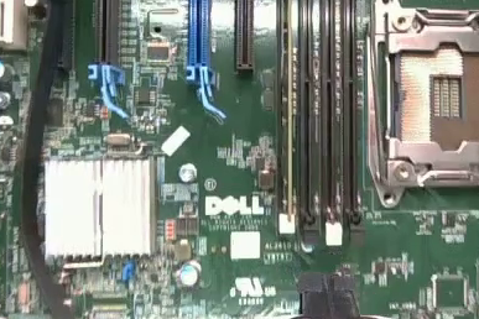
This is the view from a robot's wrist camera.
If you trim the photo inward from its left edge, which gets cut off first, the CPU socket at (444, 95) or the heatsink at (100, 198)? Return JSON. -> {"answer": "the heatsink"}
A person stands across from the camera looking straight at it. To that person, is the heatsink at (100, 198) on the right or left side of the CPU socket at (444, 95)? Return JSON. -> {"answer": "right"}
